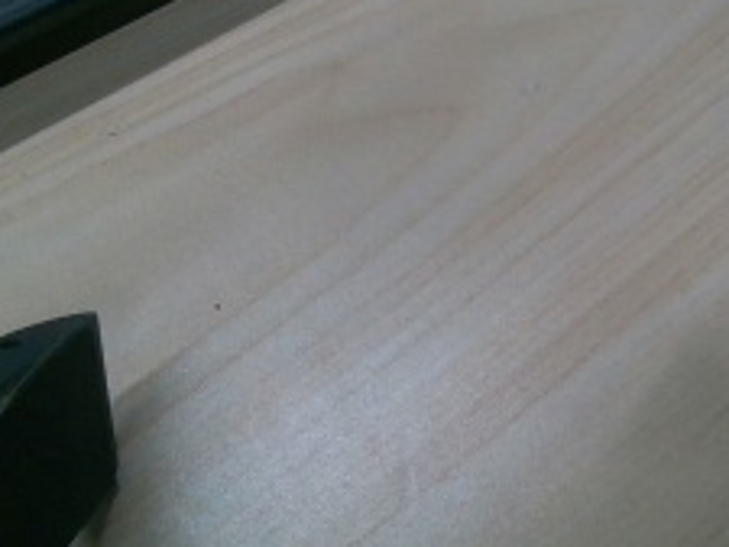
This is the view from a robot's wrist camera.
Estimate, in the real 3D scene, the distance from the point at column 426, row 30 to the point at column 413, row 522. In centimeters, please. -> roughly 11.3 cm
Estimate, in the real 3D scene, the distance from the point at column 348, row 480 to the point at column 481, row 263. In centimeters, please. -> roughly 4.8 cm
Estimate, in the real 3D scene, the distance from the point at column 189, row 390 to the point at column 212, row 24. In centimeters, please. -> roughly 9.3 cm
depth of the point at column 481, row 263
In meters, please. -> roughly 0.135 m
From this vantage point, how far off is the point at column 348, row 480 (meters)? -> roughly 0.119 m
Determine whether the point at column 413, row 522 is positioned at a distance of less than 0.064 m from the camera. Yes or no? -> no
